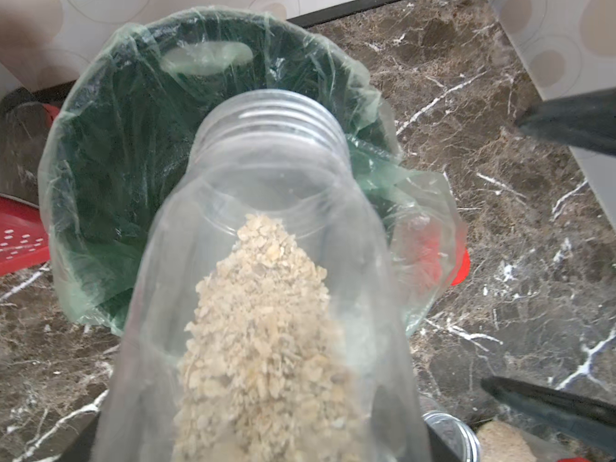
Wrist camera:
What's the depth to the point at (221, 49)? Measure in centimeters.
Approximately 20.3cm
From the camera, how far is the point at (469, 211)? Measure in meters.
Approximately 0.517m
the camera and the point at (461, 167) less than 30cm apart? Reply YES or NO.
NO
